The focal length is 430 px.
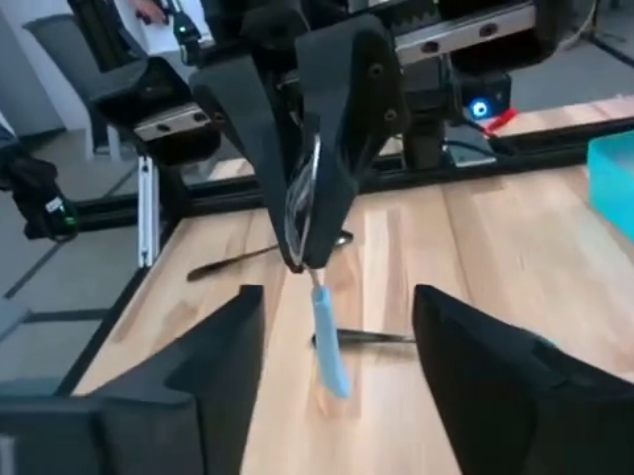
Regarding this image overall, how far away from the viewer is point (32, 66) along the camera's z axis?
3.613 metres

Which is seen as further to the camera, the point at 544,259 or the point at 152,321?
the point at 152,321

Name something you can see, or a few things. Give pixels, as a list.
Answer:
- light-blue handle (330, 355)

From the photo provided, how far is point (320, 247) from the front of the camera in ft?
0.452

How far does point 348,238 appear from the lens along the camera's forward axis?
0.505m

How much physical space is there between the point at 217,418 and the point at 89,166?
352.5 cm

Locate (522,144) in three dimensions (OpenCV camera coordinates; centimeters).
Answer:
(27.5, -12.5, 57.6)

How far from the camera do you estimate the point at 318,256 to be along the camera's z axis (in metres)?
0.138

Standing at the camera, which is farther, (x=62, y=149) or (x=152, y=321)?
(x=62, y=149)

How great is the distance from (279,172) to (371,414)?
23.8 centimetres

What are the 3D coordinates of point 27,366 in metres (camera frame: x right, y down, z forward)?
(-1.157, 0.514, 1.678)

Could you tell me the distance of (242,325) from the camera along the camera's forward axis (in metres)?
0.082

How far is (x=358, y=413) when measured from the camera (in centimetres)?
32.2

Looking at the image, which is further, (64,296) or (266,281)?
(64,296)

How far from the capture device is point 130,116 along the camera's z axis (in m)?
0.190

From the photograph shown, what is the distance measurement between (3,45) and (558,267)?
4.540 m

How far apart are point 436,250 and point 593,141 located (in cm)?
19.4

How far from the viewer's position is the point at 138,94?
6.80 inches
